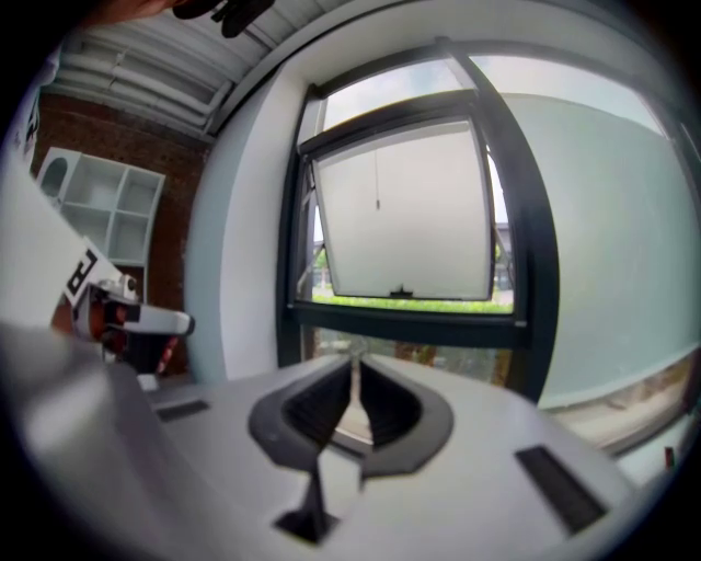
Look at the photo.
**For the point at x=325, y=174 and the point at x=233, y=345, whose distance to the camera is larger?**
point at x=325, y=174

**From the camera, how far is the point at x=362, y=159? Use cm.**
71.5

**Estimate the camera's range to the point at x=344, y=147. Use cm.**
69.6

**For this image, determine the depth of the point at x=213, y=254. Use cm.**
52.6

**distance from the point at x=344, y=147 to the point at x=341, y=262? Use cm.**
60.7

